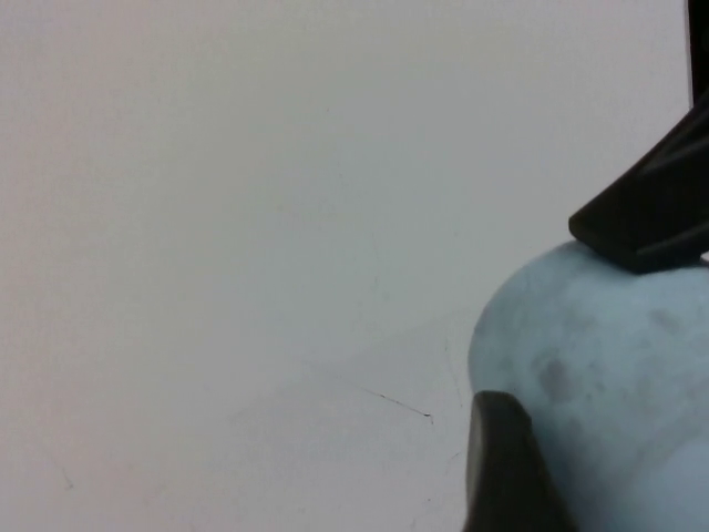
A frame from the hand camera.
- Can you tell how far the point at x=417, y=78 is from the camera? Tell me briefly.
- Depth: 33.9 cm.
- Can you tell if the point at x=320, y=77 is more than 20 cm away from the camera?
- Yep
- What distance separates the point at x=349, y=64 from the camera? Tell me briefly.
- It's about 33.4 cm away.
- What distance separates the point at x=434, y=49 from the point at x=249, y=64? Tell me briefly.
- Somewhere around 9.2 cm.
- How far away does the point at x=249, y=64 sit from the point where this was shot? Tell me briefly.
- I'd say 32.7 cm.
